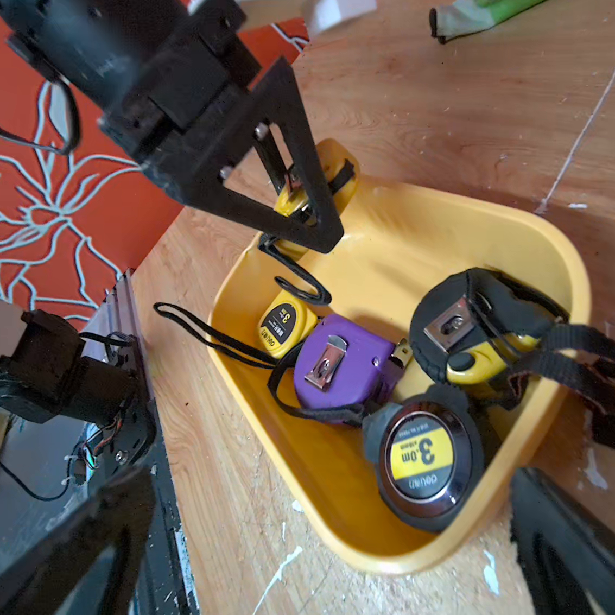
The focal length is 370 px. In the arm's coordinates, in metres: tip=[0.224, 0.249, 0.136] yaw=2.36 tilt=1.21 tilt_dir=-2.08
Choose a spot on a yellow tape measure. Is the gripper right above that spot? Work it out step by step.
Yellow tape measure: at (290, 203)
Going straight down, the gripper lands at: (454, 525)
Gap right in the image ≈ -0.045 m
Gap up in the image ≈ 0.146 m
Image right, in the arm's axes = (cos(yaw), sin(yaw)) = (cos(2.36), sin(2.36)) = (-0.710, 0.704)
Image up, in the arm's axes = (-sin(yaw), cos(yaw)) = (-0.704, -0.710)
Move = gap right × image right + gap up × image up = -0.045 × (-0.710, 0.704) + 0.146 × (-0.704, -0.710) = (-0.071, -0.135) m
New position = tip + move = (0.224, 0.249) + (-0.071, -0.135) = (0.153, 0.114) m
Length of the move = √((-0.071)² + (-0.135)²) = 0.153 m
Lined up (within 0.02 m)? 0.153 ≥ 0.02, so no
